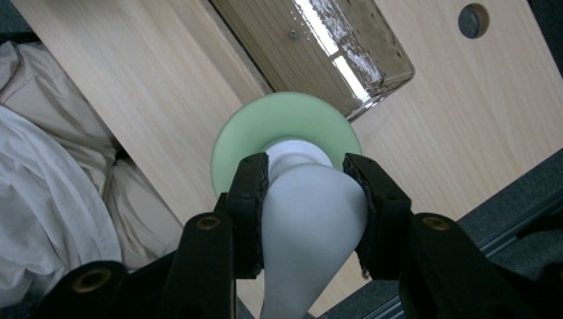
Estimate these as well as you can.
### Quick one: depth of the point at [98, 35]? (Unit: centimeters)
36.8 centimeters

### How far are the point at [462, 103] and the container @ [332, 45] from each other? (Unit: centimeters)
21.6 centimeters

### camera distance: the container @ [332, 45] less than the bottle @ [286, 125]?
No

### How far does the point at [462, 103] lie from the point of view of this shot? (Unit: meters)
0.431 meters

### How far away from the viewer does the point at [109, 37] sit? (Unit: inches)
14.6 inches

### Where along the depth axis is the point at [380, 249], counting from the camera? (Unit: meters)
0.083 meters

